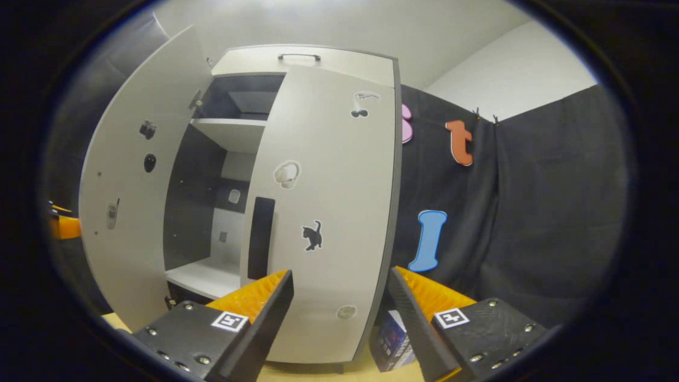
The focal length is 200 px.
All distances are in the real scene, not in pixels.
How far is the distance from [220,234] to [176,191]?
0.32 metres

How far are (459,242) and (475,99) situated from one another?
4.064ft

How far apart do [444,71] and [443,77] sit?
0.274ft

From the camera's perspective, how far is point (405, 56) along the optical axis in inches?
54.78

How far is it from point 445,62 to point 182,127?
2164 millimetres

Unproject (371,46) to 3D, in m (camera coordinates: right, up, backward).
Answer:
(0.305, 1.534, -1.324)

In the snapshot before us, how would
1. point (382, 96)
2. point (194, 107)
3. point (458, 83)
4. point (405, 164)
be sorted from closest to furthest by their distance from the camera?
point (194, 107) → point (382, 96) → point (405, 164) → point (458, 83)

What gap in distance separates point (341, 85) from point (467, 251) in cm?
103.1

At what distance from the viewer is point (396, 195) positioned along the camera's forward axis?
377 mm

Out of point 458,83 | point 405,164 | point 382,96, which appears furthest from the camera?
point 458,83

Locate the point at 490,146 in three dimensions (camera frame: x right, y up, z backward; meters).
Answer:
(0.907, 0.303, -0.881)

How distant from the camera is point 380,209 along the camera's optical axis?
14.49 inches

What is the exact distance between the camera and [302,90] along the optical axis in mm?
355

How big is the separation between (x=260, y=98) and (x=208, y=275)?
0.62 metres

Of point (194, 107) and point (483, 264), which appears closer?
point (194, 107)

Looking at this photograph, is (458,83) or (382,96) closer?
(382,96)

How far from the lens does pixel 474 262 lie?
0.84m

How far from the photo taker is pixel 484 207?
0.84 metres

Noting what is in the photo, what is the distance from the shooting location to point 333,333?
0.32 metres

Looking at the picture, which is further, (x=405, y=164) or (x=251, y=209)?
(x=405, y=164)

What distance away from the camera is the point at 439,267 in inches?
32.59

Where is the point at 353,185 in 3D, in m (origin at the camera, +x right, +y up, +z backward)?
(0.027, 0.011, -0.361)

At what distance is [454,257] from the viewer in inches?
32.73
